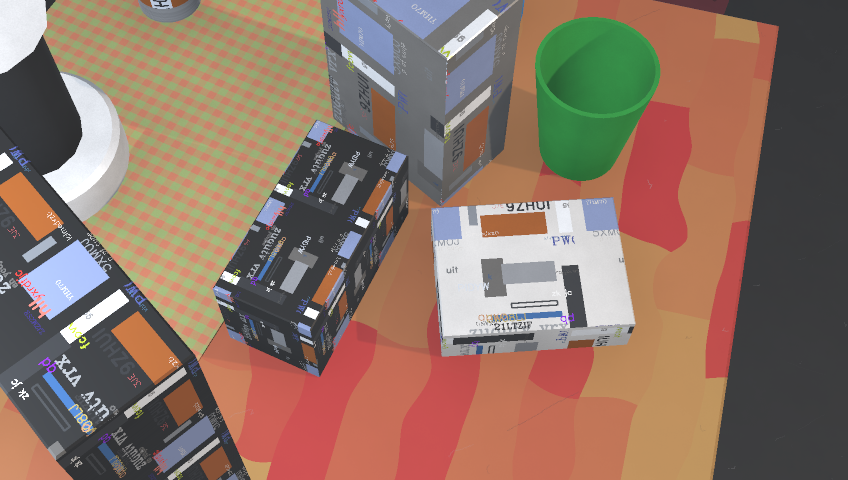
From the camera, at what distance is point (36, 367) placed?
364 millimetres

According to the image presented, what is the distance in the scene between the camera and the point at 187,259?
71.8 cm

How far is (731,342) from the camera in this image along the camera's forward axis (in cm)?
69.7

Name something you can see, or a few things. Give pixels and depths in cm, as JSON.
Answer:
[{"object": "cup", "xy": [591, 83], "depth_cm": 74.4}]

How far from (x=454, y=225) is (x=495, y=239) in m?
0.03

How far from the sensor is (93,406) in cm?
35.8

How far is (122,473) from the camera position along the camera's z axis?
1.288ft

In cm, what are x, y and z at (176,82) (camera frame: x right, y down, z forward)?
(-17.2, -10.9, 78.3)

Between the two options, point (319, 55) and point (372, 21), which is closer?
point (372, 21)

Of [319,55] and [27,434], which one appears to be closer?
[27,434]

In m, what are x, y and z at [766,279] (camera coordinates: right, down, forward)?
(0.452, 0.052, 1.487)

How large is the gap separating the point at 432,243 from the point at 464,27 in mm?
161

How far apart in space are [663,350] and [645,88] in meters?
0.16

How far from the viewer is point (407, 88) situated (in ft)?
2.15

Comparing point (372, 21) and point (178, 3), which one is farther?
point (178, 3)

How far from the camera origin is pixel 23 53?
0.59 meters

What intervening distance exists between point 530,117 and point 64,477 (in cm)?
37.8

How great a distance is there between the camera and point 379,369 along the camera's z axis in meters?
0.69
